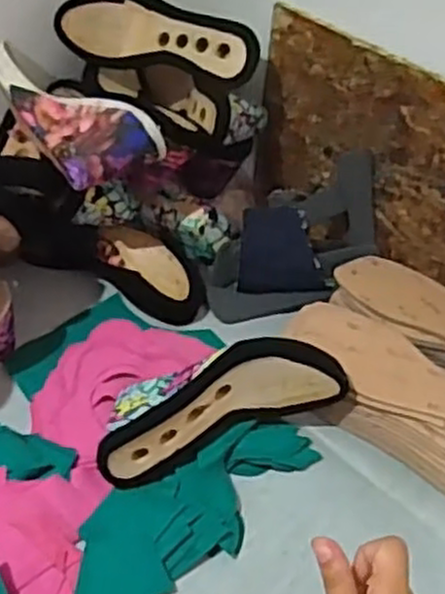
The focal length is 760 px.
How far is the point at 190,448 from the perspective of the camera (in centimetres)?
68.6

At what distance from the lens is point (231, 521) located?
0.656m

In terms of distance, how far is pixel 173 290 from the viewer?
0.808 meters

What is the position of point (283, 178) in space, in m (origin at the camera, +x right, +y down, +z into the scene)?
(0.070, -0.137, 0.895)

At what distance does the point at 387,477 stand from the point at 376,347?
0.122m

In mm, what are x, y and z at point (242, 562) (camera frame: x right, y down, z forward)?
(17, 225, 637)

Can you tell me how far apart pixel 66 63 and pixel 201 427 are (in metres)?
0.482

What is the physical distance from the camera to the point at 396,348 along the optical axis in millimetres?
729

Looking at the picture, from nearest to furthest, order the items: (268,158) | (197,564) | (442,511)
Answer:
(197,564) < (442,511) < (268,158)

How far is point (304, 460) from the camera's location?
0.707 metres

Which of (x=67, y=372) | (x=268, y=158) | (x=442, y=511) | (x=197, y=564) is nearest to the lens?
(x=197, y=564)

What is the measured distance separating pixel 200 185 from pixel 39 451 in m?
0.357

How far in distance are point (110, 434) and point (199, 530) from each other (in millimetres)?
113

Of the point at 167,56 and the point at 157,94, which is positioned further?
the point at 157,94

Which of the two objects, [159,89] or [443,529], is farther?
[159,89]

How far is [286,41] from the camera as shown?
2.604 ft

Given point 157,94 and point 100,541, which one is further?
point 157,94

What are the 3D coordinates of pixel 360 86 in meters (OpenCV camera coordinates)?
(0.134, -0.203, 0.754)

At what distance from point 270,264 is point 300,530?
0.974ft

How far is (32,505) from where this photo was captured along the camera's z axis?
2.129ft

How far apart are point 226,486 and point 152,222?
1.040ft

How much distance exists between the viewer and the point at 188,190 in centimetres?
90.6

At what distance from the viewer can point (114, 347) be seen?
780mm
